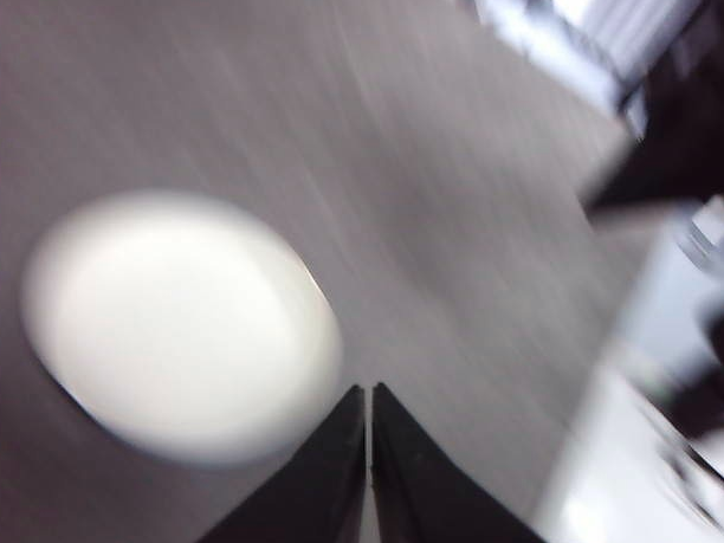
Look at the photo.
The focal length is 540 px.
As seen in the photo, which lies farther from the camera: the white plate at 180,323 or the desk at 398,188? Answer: the desk
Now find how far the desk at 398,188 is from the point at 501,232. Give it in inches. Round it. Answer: ~5 in
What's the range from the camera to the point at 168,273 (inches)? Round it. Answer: ~17 in
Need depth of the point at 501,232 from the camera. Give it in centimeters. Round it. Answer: ~62 cm
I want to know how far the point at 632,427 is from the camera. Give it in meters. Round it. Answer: ~0.50 m
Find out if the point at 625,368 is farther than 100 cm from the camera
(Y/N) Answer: N
